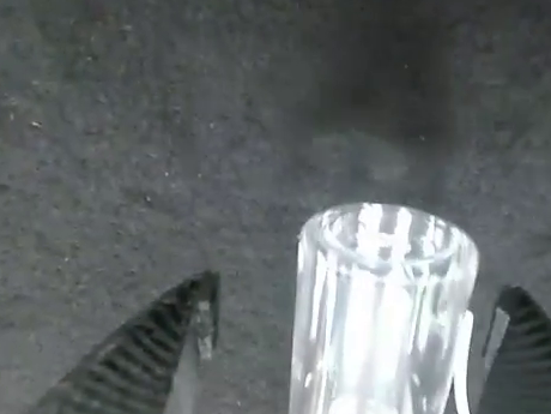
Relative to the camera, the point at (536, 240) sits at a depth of 146 mm.
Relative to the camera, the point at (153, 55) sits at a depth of 137 mm.
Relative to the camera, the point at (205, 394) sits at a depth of 188 mm.
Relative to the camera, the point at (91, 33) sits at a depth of 136 mm.
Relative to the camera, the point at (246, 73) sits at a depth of 136 mm.
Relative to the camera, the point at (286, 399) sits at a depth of 184 mm.
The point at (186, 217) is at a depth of 157 mm.
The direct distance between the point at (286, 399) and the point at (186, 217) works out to 74 mm.
